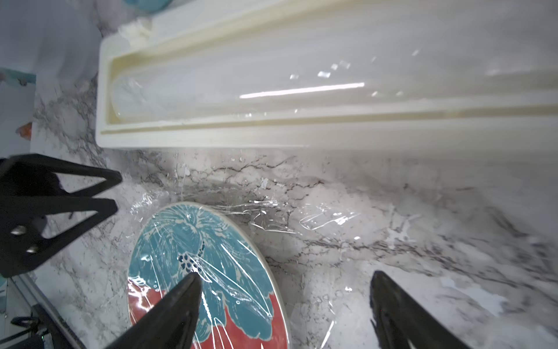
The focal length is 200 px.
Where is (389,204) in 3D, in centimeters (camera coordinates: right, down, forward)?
(8.2, 2.2, 14.6)

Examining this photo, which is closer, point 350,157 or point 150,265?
point 350,157

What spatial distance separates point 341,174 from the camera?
0.528ft

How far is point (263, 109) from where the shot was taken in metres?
0.11

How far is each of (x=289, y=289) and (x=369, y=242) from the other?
0.271ft

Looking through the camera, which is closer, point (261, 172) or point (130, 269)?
point (261, 172)

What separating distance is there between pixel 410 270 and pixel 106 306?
427 mm

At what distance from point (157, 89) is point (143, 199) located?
0.615 feet

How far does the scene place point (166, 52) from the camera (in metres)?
0.14

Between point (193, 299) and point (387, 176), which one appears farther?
point (387, 176)

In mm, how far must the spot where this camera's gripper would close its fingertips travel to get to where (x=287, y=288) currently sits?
97

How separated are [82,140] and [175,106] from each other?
360 millimetres

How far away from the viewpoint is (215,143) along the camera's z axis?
117 millimetres

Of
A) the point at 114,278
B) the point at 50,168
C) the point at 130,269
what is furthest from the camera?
the point at 114,278

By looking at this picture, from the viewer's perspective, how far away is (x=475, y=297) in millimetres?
125

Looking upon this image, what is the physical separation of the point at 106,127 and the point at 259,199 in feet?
0.48

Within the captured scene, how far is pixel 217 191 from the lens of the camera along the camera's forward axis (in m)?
0.22

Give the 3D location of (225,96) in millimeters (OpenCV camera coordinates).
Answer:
(-32, -43, 116)

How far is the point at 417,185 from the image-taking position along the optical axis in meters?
0.14

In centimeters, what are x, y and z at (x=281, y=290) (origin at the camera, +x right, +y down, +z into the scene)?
(0.1, 10.2, 18.2)

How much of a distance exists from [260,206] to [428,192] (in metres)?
0.14

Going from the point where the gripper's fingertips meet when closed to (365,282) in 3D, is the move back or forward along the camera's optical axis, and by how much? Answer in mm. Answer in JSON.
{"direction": "forward", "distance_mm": 57}

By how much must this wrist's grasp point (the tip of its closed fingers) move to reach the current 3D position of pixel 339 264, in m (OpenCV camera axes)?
(0.048, 0.019, 0.066)

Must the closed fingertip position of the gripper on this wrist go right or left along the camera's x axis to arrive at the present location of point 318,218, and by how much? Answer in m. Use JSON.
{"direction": "right", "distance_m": 0.033}

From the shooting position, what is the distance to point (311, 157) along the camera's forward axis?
0.17 meters

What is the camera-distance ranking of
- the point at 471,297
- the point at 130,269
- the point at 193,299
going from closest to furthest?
the point at 193,299
the point at 471,297
the point at 130,269

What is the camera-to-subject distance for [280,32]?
4.02 inches
